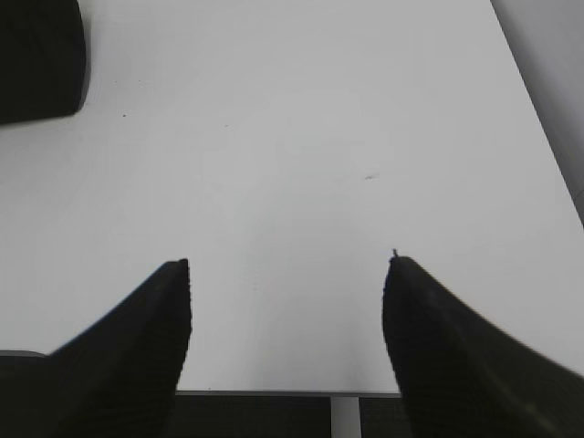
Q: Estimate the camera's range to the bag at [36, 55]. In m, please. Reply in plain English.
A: The bag at [36, 55] has a depth from the camera of 0.375 metres.
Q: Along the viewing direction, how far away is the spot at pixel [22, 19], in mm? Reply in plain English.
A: The distance from the camera to the spot at pixel [22, 19] is 358 millimetres.
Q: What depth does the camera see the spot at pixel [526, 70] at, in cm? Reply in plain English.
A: From the lens, the spot at pixel [526, 70] is about 43.4 centimetres away.
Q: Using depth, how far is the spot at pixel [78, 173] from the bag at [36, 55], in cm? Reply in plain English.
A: Taking depth into account, the spot at pixel [78, 173] and the bag at [36, 55] are 10.5 centimetres apart.
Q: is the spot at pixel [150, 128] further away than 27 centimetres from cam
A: yes
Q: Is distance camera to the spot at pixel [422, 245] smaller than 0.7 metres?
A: yes
